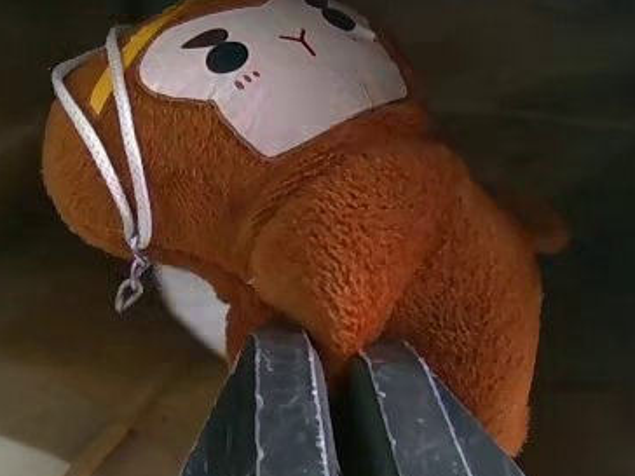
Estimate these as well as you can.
### the depth at the brown monkey plush toy at (309, 178)? Answer in cm. Leave out the unit.
10.4

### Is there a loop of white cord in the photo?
Yes, there is.

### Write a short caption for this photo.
Robot gripper at a brown plush toy

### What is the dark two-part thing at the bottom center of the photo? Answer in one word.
Gripper

### What depth does the camera see the surface at (395, 239) at? Answer in cm. Leave out the unit.
9.9

### depth from camera for the surface at (436, 443)
Answer in cm. Leave out the unit.
6.7

